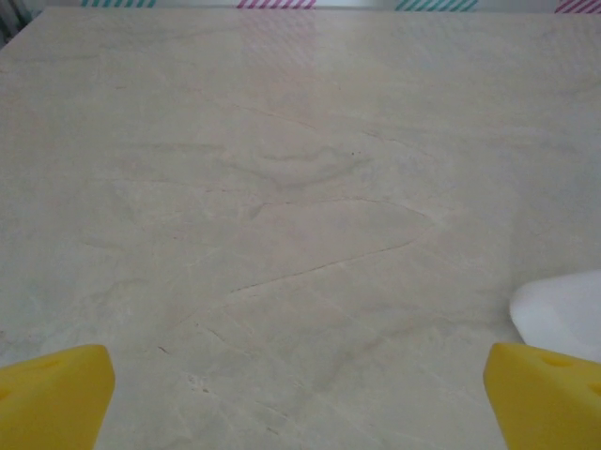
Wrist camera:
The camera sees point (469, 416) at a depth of 0.15 metres.
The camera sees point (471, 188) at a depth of 0.23 metres.
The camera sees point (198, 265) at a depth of 0.19 metres.
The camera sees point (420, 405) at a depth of 0.15 metres.
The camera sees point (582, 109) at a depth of 0.28 metres.
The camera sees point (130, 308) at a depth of 0.18 metres.
